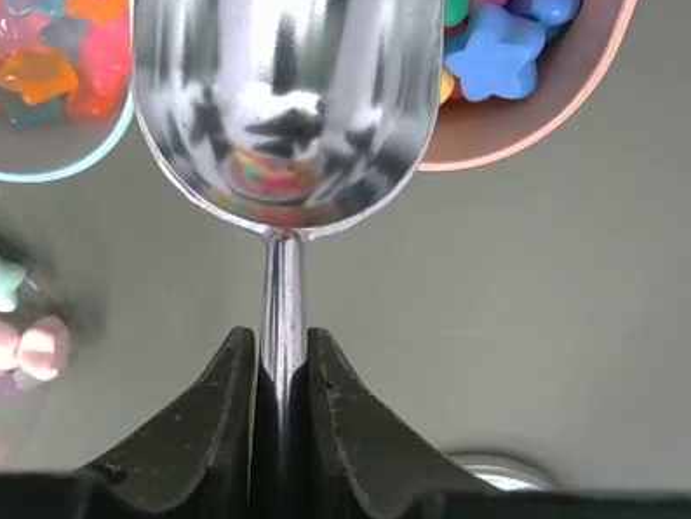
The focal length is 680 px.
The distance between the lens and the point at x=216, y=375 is 11.4 cm.
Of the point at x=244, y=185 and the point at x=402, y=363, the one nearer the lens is the point at x=244, y=185.
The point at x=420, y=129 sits 13.1 cm from the camera.
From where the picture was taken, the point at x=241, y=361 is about 12.2 cm away.
